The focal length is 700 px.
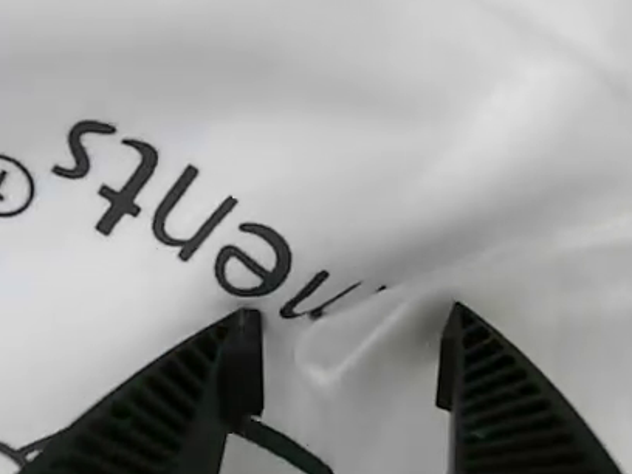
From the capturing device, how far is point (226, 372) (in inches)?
4.59

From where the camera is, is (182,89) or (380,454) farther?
(380,454)

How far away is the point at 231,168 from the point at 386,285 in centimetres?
3.8

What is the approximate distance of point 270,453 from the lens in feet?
0.469

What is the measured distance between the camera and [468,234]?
133 mm

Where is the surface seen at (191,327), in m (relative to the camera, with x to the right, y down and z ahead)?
(-0.023, 0.017, 0.132)

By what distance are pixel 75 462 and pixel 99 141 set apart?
0.054 meters

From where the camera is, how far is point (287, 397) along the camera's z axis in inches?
5.56

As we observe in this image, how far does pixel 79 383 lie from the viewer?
0.430 ft

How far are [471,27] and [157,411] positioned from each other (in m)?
0.080

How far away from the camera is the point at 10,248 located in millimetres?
124

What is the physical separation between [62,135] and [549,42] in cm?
8.4

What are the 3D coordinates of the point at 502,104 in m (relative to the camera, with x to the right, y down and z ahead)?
(0.033, -0.023, 0.125)

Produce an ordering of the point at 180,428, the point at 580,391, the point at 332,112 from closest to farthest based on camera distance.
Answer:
1. the point at 180,428
2. the point at 332,112
3. the point at 580,391

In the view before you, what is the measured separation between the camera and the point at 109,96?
0.383ft

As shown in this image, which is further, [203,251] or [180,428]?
[203,251]

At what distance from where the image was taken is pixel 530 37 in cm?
12.1

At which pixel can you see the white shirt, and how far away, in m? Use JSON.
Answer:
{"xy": [276, 36], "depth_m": 0.115}
